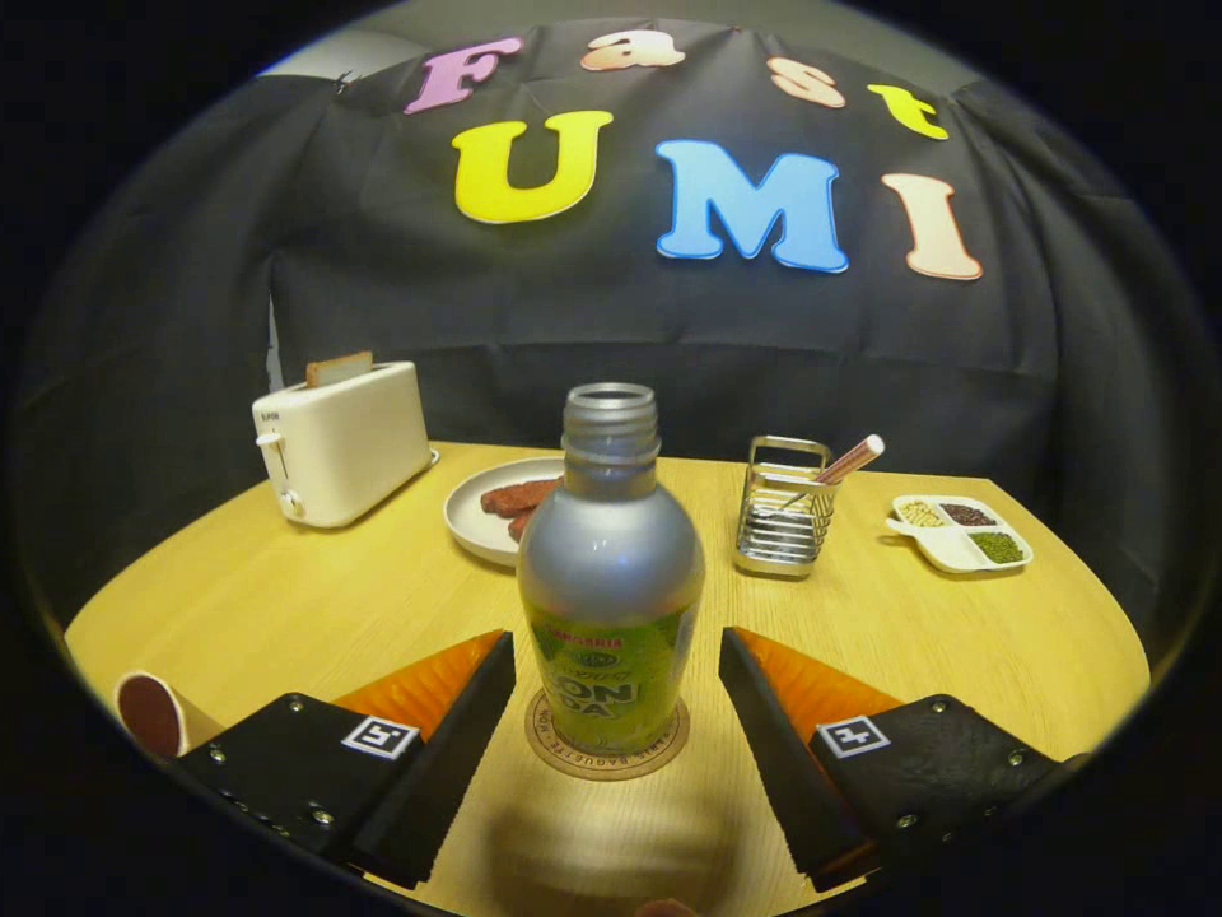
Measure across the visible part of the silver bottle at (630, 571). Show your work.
True size ≈ 5.4 cm
Edges: (518, 571), (704, 571)
Apparent size = 704 − 518 = 186 px
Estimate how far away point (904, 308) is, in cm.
52.5
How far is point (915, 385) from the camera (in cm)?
56.1
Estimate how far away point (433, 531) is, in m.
0.376
